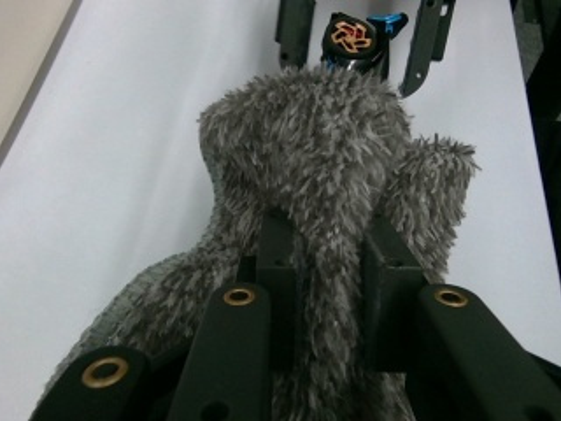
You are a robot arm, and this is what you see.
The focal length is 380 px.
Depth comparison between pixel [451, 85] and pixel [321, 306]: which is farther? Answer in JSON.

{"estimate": "pixel [451, 85]"}

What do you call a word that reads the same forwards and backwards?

A palindrome

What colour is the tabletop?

The tabletop is white.

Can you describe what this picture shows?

A robot gripper holds a fuzzy piece of fabric over a smooth table, with a small shiny object and another pair of dark fingers behind it.

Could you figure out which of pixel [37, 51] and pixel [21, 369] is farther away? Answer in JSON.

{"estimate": "pixel [37, 51]"}

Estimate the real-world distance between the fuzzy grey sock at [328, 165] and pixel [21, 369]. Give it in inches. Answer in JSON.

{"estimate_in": 6.5}

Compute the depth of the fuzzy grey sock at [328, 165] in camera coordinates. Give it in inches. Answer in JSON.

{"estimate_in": 3.6}

